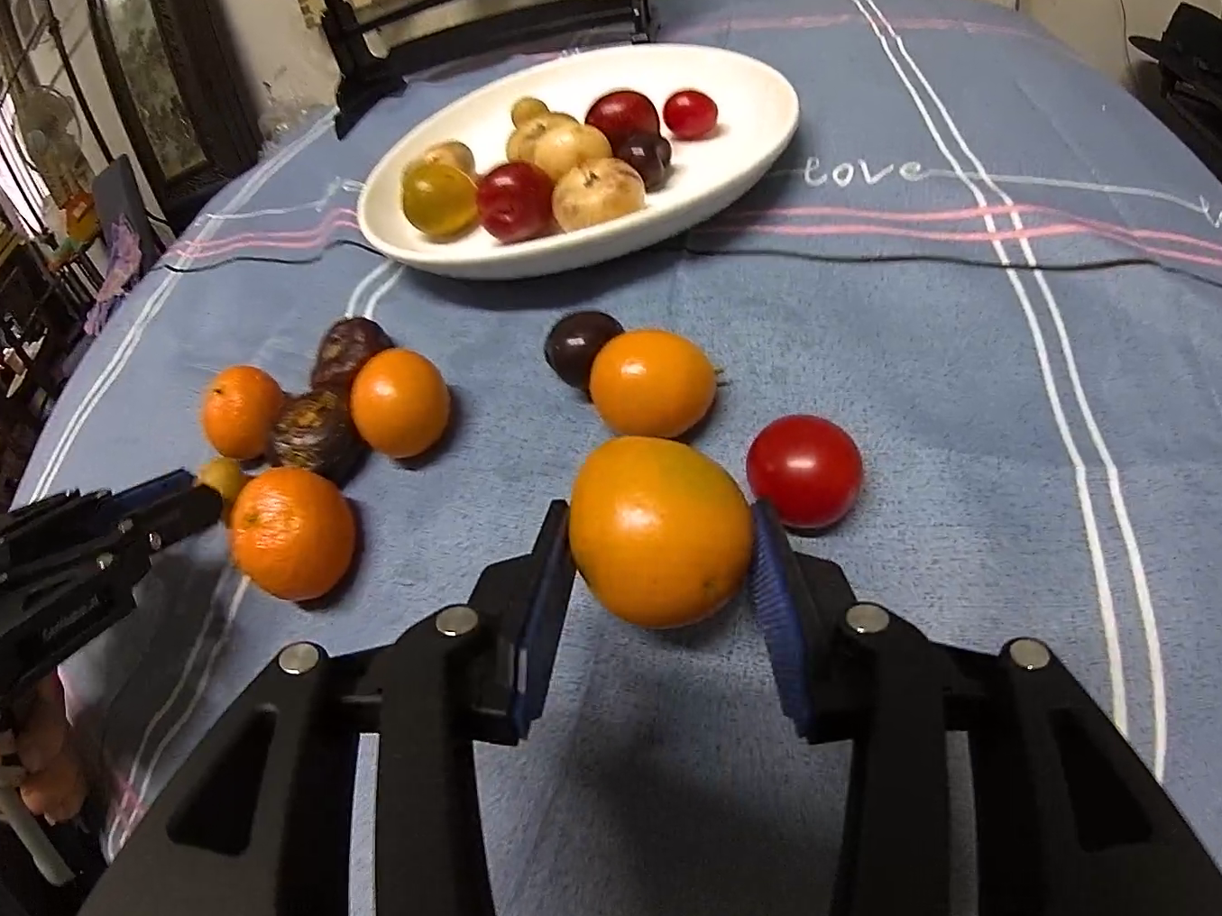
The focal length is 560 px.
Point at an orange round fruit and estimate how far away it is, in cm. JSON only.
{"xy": [659, 528], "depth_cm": 9.8}
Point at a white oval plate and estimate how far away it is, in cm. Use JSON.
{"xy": [759, 117], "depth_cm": 28.7}
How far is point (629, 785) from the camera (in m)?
0.111
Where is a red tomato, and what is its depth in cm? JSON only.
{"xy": [804, 463], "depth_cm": 13.9}
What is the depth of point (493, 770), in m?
0.116
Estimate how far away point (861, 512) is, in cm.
15.3
